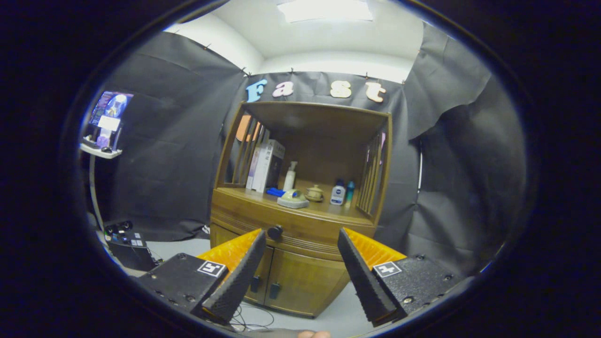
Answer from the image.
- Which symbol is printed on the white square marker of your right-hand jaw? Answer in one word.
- Plus
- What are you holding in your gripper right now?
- My gripper is open and isn't holding anything.
- Tell me if the point at 189,152 is beyond 200 cm from the camera.
- no
- Depth to the point at 321,59, please. Use cm. Answer in a sentence.
- The point at 321,59 sits about 129.4 cm away.
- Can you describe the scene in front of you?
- A wooden cabinet with an open shelf stands against walls draped in dark sheeting, with large cut-out letters above it. Several bottles and other small items sit on the shelf, and a screen is visible off to the left. My two gripper jaws reach in from the bottom of the view.
- Which of the point at 405,205 or the small lidded pot seen at 314,193 is the shorter distance from the camera? Answer in a sentence.
- That would be the small lidded pot seen at 314,193.
- How far off is the drawer seen at 286,225 from whoever took this picture? Use cm. Answer in a sentence.
- It's roughly 40.1 cm from the lens.
